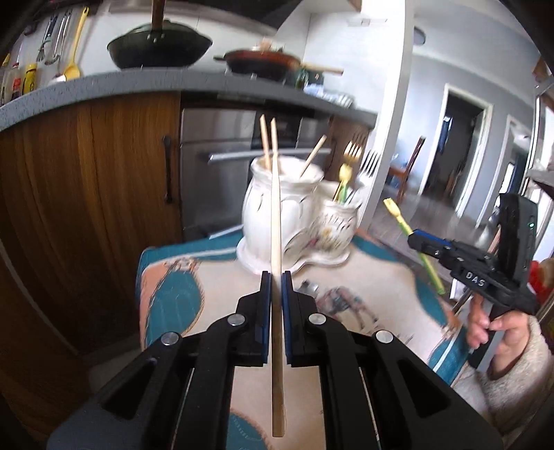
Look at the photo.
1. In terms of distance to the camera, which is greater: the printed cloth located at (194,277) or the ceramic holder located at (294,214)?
the printed cloth
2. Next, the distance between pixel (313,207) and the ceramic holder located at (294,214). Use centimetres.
3 cm
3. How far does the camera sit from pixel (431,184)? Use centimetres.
350 cm
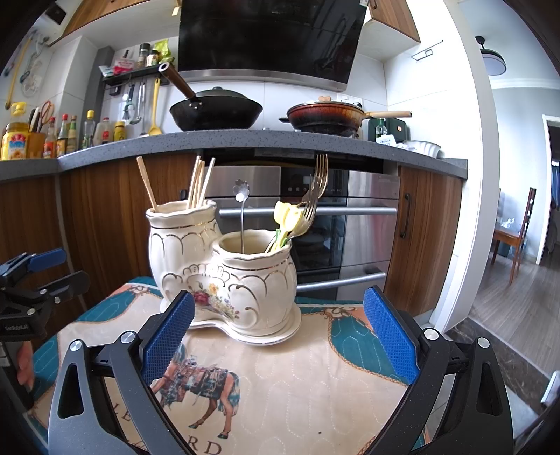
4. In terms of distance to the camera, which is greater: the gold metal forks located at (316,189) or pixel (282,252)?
the gold metal forks located at (316,189)
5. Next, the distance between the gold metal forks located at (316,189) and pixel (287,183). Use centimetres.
31 cm
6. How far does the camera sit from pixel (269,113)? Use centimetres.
98 cm
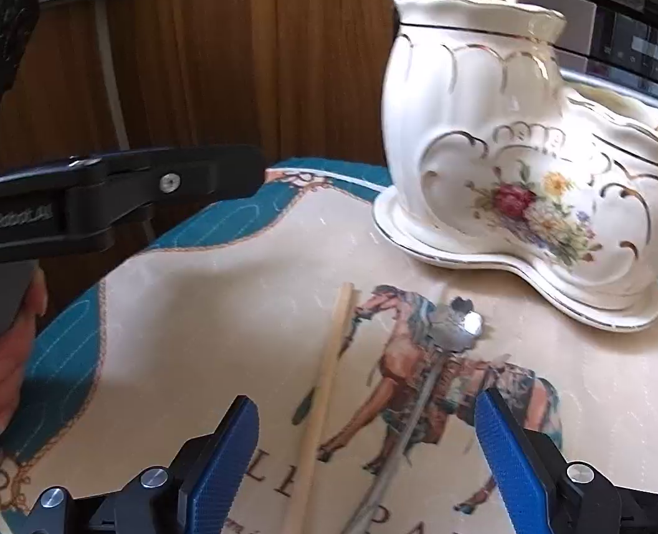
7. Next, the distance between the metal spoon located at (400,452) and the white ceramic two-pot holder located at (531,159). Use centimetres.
14 cm
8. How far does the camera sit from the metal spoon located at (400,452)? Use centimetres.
14 cm
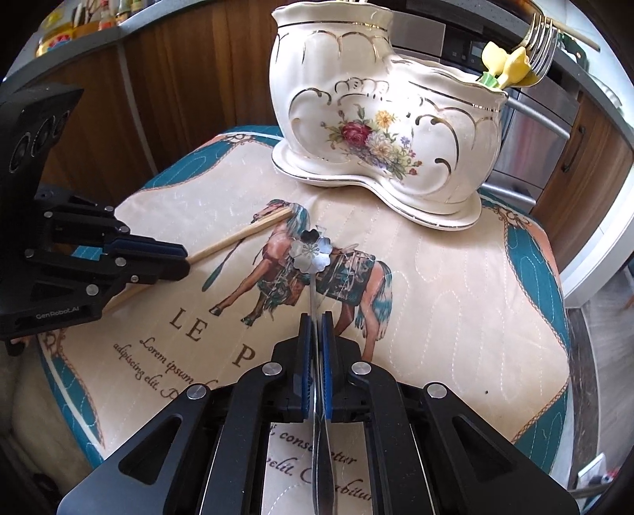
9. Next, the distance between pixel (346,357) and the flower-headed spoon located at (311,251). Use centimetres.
8 cm
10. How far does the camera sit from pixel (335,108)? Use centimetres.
13 cm
